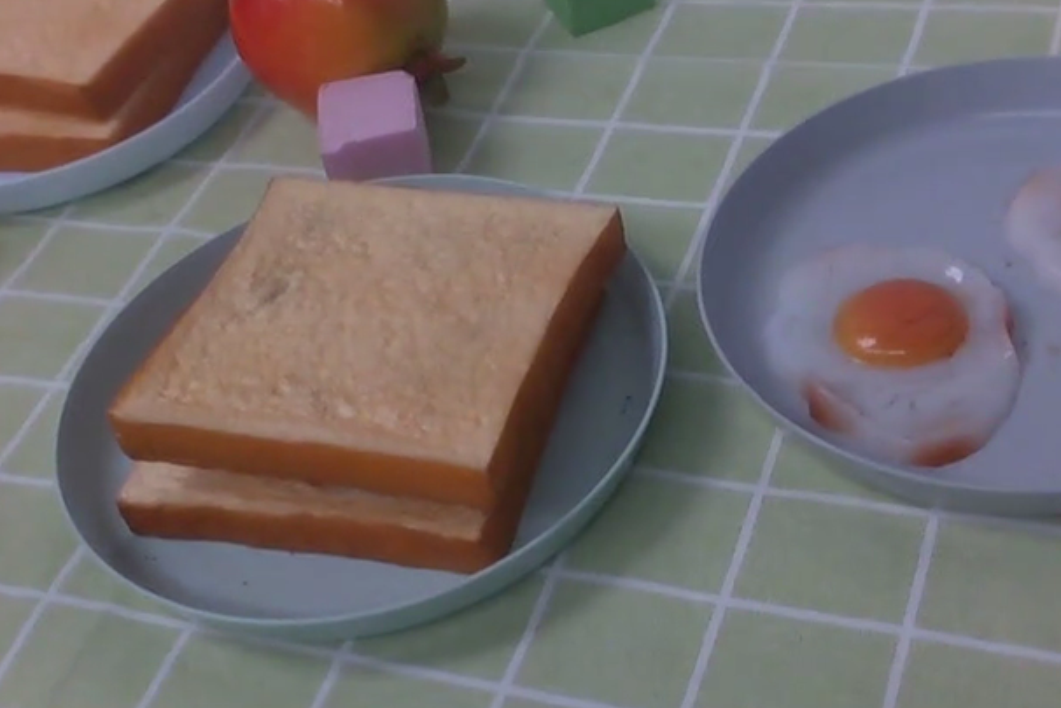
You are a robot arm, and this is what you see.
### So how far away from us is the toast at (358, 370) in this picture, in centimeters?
Around 43.6 cm.

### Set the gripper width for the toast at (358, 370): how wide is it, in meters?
Around 0.115 m.

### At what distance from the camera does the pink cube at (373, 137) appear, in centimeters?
Around 53.1 cm.

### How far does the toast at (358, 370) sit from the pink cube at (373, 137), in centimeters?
Around 12.7 cm.

